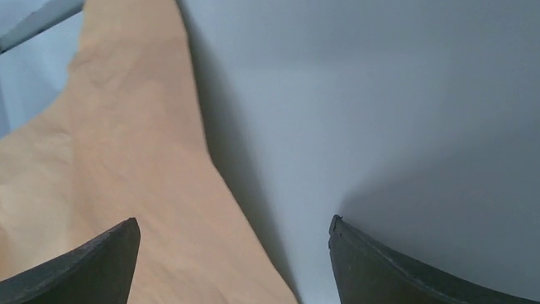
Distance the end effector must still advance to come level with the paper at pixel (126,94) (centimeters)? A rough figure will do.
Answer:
Looks like 11 cm.
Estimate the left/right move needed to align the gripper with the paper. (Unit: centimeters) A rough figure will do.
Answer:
Approximately 7 cm to the left.
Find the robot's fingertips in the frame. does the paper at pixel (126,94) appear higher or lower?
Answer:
The paper at pixel (126,94) is higher in the frame.
